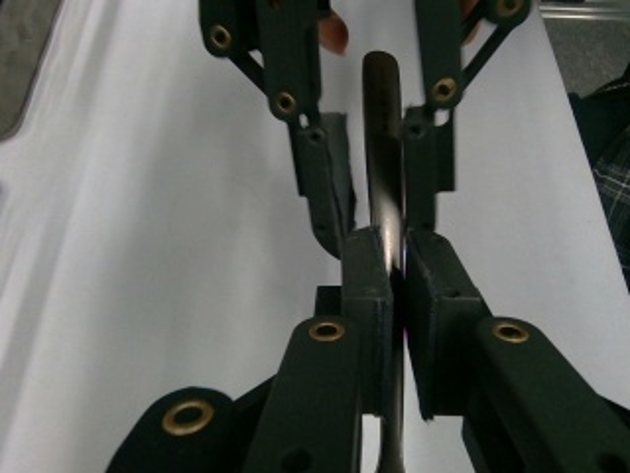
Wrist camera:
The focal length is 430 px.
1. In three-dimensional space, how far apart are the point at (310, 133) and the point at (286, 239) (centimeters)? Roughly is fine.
7 centimeters.
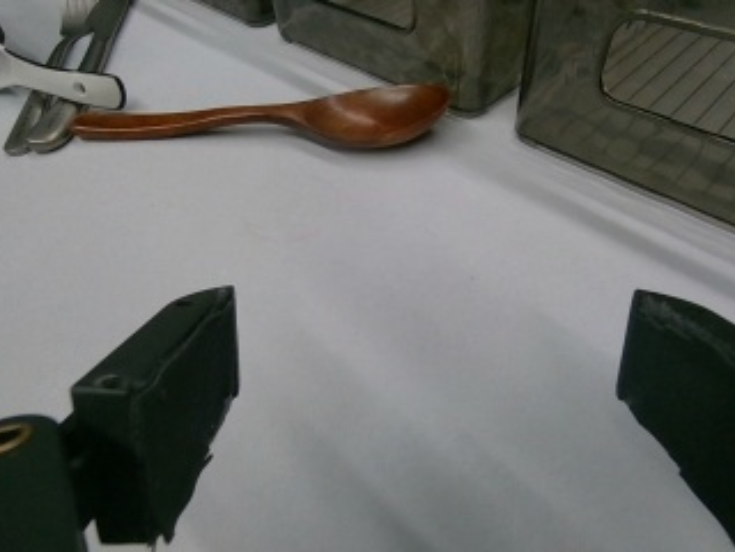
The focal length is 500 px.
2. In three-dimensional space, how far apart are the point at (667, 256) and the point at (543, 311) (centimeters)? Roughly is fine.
5 centimeters.
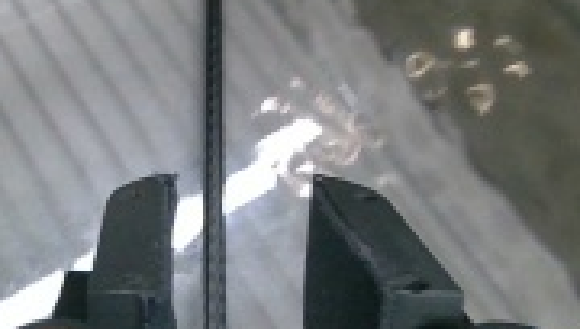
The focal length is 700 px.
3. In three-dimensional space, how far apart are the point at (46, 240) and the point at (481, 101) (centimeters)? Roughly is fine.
11 centimeters.
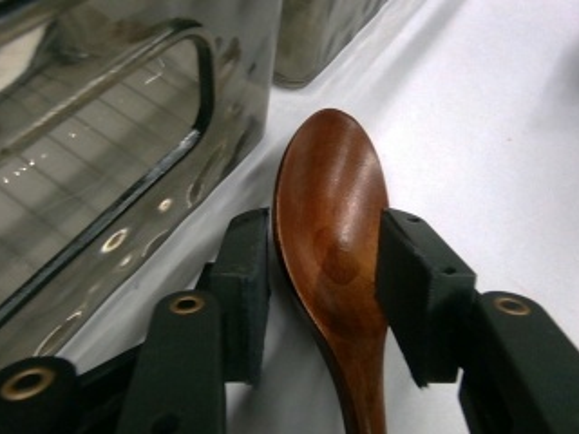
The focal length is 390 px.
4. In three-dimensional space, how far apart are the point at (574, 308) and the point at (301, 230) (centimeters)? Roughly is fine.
9 centimeters.
